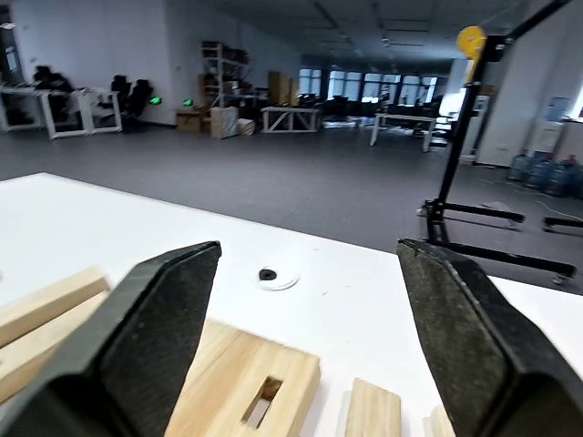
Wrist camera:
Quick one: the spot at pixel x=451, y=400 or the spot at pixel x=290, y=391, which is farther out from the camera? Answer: the spot at pixel x=290, y=391
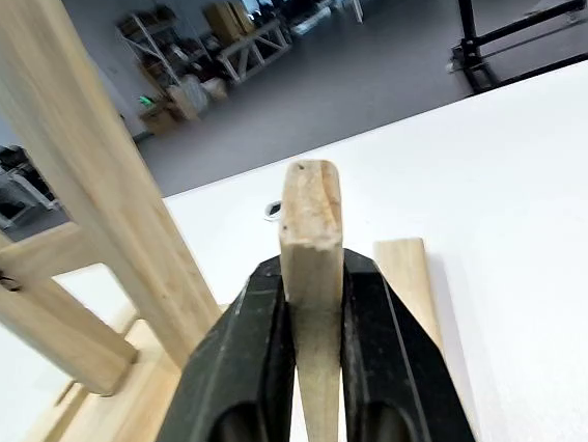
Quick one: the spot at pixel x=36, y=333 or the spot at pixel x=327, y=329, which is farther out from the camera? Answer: the spot at pixel x=36, y=333
